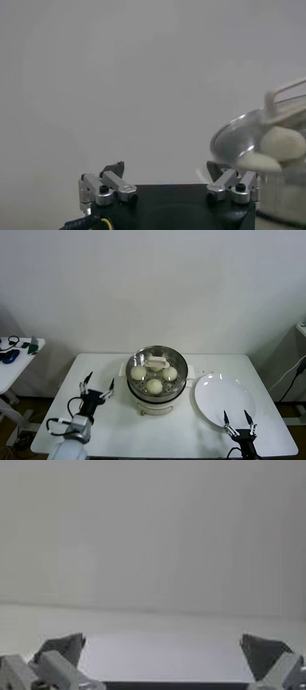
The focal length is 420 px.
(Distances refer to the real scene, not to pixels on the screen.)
The segment joining point column 170, row 512 and point column 277, row 638 has a length of 25.8 centimetres.
The segment joining point column 137, row 641 and point column 66, row 463 has a length of 32.6 centimetres.
The segment joining point column 185, row 569 and point column 169, row 604 has a length of 6.5 centimetres.
The camera is separated from point column 170, row 512 by 69.1 centimetres.
Seen from the camera, point column 169, row 604 lies at a depth of 72.5 centimetres.
The camera's distance to point column 185, row 569 comes out to 71.5 centimetres.
Between point column 137, row 641 and point column 277, row 638, the one closer to the camera is point column 137, row 641.
